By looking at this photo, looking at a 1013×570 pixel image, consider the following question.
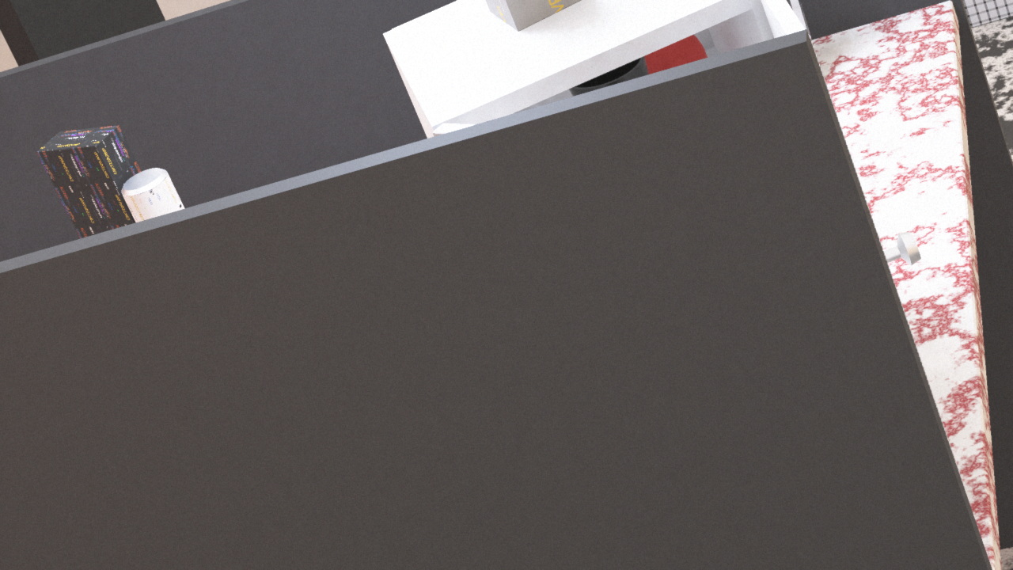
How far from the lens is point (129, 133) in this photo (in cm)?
316.0

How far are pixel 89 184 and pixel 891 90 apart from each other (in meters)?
0.877

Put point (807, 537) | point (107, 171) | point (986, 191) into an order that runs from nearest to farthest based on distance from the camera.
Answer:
1. point (807, 537)
2. point (107, 171)
3. point (986, 191)

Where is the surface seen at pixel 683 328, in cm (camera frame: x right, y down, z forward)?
(12.5, 3.0, 180.5)

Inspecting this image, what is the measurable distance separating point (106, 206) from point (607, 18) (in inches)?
33.52

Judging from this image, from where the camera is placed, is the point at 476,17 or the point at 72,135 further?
the point at 72,135

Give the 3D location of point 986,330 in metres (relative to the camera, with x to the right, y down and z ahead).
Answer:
(0.593, 0.056, 3.153)

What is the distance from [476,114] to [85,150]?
0.809 metres

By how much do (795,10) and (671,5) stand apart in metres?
0.809

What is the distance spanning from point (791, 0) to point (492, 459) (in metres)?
1.108

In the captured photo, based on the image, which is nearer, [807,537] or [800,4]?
[807,537]

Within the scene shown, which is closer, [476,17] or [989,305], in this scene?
[476,17]

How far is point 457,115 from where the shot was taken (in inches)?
79.80

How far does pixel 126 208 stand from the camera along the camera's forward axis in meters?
2.741

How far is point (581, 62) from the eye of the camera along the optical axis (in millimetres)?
2030

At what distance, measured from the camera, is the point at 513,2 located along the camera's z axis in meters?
2.124

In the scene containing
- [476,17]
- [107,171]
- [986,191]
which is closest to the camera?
[476,17]

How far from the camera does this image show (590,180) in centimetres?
175.5

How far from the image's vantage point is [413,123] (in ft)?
10.187

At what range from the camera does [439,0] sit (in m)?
3.020

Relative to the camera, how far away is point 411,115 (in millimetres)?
3101

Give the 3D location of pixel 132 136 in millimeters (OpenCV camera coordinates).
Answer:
(-463, -184, 3161)

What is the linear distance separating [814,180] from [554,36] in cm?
42.2
